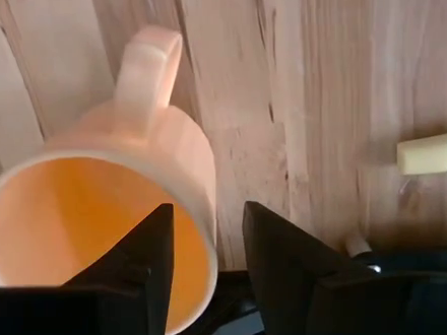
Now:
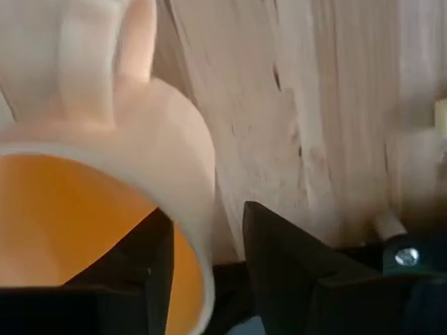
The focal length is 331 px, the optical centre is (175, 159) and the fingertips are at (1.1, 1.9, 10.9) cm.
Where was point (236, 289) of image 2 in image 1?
[219, 296]
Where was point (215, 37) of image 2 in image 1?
[224, 77]
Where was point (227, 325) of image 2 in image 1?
[211, 326]
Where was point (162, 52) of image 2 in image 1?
[178, 85]
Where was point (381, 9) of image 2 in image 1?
[357, 67]
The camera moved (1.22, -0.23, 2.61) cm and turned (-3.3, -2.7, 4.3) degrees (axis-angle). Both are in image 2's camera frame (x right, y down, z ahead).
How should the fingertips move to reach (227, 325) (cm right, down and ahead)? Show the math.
Same point in image 1: (211, 326)
Lens distortion: small
Without the rotation = (211, 326) rotated by (3.3, 2.7, -4.3) degrees = (237, 300)
Shift in y = 300 - 325 = -25 px
Pixels from centre = 300 - 159 = 141 px
Depth = (focal length * move down - pixels from centre * move ahead) / shift = (331 * (-0.23) - 141 * 2.61) / (-25) = (-76.13 - 368.01) / (-25) = -444.14 / (-25) = 17.8 cm
Right of the camera = (x - centre x) * depth / focal length = (227 - 175) * 17.8 / 331 = 2.8 cm
Down from the camera = (y - centre y) * depth / focal length = (325 - 159) * 17.8 / 331 = 8.9 cm
Offset = (right, down, depth) - fingertips = (2.8, 8.9, 17.8) - (1.1, 1.9, 10.9) = (1.7, 7.0, 6.9) cm
Would closing now pinch that exact spot? no
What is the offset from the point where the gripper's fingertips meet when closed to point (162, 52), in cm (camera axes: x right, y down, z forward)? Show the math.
Same point in image 1: (178, 85)
Lens distortion: small
Without the rotation = (178, 85) rotated by (3.3, 2.7, -4.3) degrees = (187, 64)
Shift in x = 187 - 162 = 25 px
Pixels from centre = 187 - 175 = 12 px
Depth = (focal length * move right - pixels from centre * move ahead) / shift = (331 * 1.22 - 12 * 2.61) / 25 = (403.82 - 31.32) / 25 = 372.5 / 25 = 14.9 cm
Right of the camera = (x - centre x) * depth / focal length = (162 - 175) * 14.9 / 331 = -0.6 cm
Down from the camera = (y - centre y) * depth / focal length = (52 - 159) * 14.9 / 331 = -4.8 cm
Offset = (right, down, depth) - fingertips = (-0.6, -4.8, 14.9) - (1.1, 1.9, 10.9) = (-1.7, -6.7, 4.0) cm
Would closing now pinch that exact spot? no
